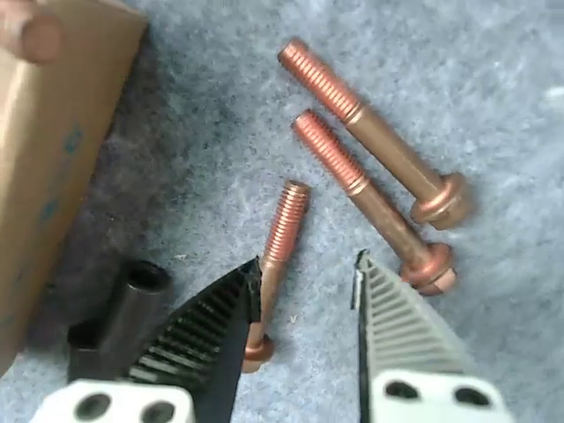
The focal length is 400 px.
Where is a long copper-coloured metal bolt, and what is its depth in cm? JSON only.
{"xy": [426, 266], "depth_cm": 13.4}
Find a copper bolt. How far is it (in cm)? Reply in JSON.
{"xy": [293, 203], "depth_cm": 13.4}
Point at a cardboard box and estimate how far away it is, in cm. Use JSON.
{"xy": [57, 105], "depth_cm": 8.8}
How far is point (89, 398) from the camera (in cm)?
7.3
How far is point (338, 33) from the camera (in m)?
0.118
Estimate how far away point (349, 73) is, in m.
0.122
